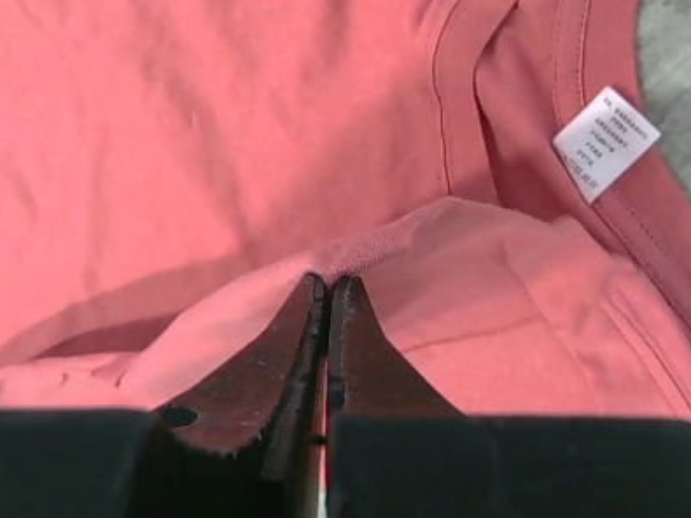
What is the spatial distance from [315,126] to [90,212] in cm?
15.4

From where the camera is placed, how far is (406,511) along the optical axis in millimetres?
32

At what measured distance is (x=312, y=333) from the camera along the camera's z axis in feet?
0.357

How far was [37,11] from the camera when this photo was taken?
0.350 metres

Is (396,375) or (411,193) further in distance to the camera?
(411,193)

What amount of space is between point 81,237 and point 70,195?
0.024 meters

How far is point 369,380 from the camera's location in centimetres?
9.0

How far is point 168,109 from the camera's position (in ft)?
1.094

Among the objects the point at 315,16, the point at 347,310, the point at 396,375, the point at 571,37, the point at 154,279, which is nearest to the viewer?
the point at 396,375

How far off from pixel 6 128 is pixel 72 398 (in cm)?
15.7

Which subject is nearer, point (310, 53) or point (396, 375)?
point (396, 375)

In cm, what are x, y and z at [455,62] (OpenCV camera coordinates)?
(4.3, -7.7, 26.3)

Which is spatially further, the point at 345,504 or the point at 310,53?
the point at 310,53

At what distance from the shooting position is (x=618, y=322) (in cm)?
23.9

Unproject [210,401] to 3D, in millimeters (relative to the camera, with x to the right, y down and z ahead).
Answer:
(-16, 17, 82)

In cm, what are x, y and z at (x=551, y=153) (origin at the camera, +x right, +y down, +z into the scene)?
(7.8, -4.0, 25.7)

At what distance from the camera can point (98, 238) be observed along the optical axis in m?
0.382

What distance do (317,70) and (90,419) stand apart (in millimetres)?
272

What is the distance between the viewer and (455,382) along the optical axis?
10.15 inches

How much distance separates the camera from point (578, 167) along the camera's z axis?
251mm

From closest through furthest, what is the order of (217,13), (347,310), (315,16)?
(347,310), (315,16), (217,13)

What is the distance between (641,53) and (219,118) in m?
0.185

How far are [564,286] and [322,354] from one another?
0.155 meters
